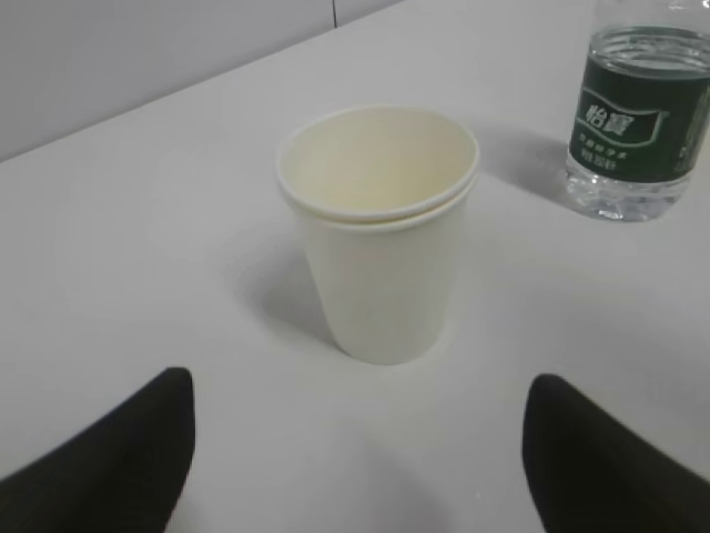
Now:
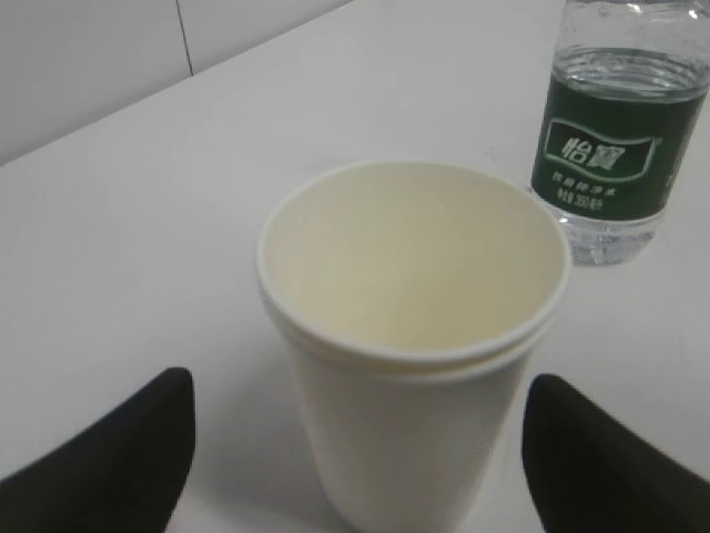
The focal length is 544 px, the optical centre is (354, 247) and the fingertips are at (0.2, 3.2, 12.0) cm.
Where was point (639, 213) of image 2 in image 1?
[652, 177]
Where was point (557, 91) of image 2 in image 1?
[588, 65]
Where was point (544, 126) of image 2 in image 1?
[580, 93]
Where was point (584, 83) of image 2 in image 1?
[607, 59]
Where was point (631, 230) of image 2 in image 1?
[645, 192]
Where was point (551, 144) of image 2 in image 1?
[581, 110]
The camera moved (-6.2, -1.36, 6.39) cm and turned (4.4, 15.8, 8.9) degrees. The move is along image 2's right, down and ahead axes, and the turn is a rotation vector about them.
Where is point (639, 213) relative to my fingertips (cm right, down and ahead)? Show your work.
Match in image 1: (652, 177)
Lens distortion: small
Without the rotation = (652, 177) rotated by (-4.4, -15.8, -8.9) degrees = (468, 194)
Shift in x = 468 - 639 = -171 px
Pixels from centre = 468 - 354 = 114 px
Depth = (focal length * move right - pixels from centre * move ahead) / shift = (544 * (-6.2) - 114 * 6.39) / (-171) = (-3372.8 - 728.46) / (-171) = -4101.26 / (-171) = 24.0 cm
Right of the camera ~ 12.4 cm
Down from the camera ~ -1.5 cm
Offset = (right, down, depth) - fingertips = (12.4, -1.5, 24.0) - (0.2, 3.2, 12.0) = (12.2, -4.7, 12.0) cm
Would closing now pinch that exact spot? no
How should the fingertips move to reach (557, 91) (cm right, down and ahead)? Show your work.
Match in image 1: (588, 65)
Lens distortion: small
Without the rotation = (588, 65) rotated by (-4.4, -15.8, -8.9) degrees = (398, 101)
Shift in x = 398 - 557 = -159 px
Pixels from centre = 398 - 354 = 44 px
Depth = (focal length * move right - pixels from centre * move ahead) / shift = (544 * (-6.2) - 44 * 6.39) / (-159) = (-3372.8 - 281.16) / (-159) = -3653.96 / (-159) = 23.0 cm
Right of the camera = (x - centre x) * depth / focal length = (557 - 354) * 23.0 / 544 = 8.6 cm
Down from the camera = (y - centre y) * depth / focal length = (91 - 247) * 23.0 / 544 = -6.6 cm
Offset = (right, down, depth) - fingertips = (8.6, -6.6, 23.0) - (0.2, 3.2, 12.0) = (8.4, -9.8, 11.0) cm
Would closing now pinch that exact spot? no
